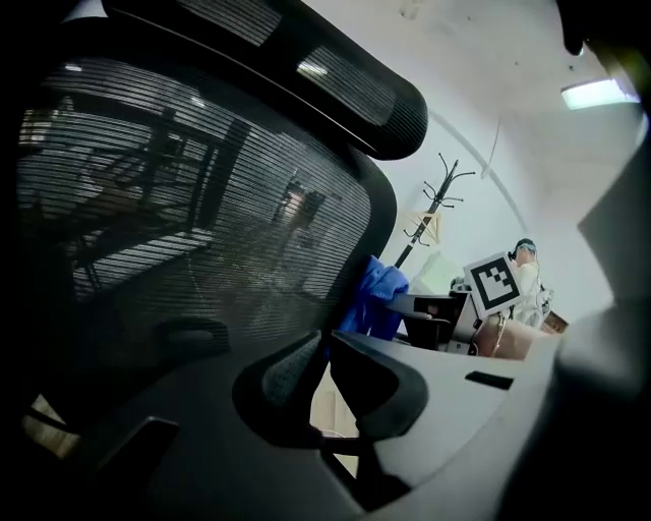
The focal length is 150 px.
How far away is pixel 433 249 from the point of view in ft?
3.961

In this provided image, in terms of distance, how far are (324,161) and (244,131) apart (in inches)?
3.60

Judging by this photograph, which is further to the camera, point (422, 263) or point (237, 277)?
point (422, 263)

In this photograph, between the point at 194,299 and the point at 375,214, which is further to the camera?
the point at 375,214

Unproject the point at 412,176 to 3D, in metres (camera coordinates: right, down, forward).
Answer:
(0.749, -0.691, 1.109)

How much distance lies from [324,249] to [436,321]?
0.596ft

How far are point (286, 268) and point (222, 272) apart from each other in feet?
0.239

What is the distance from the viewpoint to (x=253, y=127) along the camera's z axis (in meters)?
0.102

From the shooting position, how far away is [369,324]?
23.3 cm

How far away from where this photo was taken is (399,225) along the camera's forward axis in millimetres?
1155

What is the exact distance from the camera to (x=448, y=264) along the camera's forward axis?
4.065ft

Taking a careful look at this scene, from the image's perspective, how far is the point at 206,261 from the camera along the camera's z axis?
4.70 inches

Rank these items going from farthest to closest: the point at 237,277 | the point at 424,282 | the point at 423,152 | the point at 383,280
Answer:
the point at 424,282
the point at 423,152
the point at 383,280
the point at 237,277

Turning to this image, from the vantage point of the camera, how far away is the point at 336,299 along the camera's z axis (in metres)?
0.263

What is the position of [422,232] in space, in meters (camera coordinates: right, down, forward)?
(0.743, -0.192, 1.035)

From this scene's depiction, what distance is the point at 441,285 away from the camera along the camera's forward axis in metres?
1.300

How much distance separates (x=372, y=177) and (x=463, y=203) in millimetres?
1533

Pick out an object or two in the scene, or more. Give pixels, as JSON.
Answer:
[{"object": "headrest", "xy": [336, 81]}]
